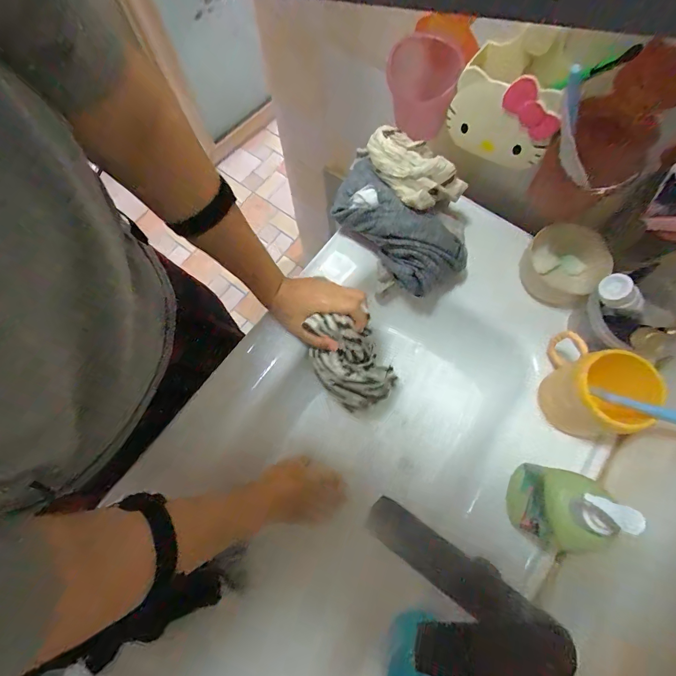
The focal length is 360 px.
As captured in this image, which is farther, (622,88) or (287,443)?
(287,443)

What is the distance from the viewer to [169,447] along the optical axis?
548 millimetres

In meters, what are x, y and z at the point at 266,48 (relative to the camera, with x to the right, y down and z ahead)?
(-0.145, -0.588, 0.726)

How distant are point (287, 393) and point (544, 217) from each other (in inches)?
18.16

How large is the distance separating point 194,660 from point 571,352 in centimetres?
62.0

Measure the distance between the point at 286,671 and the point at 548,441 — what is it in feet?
1.471

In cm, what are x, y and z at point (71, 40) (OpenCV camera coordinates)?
(-18.7, -20.8, 25.0)

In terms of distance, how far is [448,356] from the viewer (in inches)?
22.28

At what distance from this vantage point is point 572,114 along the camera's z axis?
35.9cm

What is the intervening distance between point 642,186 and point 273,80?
2.362ft

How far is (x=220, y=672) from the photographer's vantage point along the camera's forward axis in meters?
0.440

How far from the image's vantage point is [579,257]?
509 mm

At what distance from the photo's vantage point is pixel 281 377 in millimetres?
593

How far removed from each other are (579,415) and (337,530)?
377mm

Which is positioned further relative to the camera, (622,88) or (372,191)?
(372,191)

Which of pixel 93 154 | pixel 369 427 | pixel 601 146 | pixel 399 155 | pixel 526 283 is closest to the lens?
pixel 93 154

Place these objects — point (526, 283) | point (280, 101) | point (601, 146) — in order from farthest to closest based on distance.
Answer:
1. point (280, 101)
2. point (526, 283)
3. point (601, 146)

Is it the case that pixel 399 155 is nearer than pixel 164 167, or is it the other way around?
pixel 164 167

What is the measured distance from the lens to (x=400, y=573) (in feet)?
1.663

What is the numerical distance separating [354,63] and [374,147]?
0.693 feet

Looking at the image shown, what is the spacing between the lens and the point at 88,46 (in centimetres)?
25.6

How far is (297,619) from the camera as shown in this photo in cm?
48.7

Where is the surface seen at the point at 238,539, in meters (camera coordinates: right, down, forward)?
(-0.146, 0.297, 0.528)
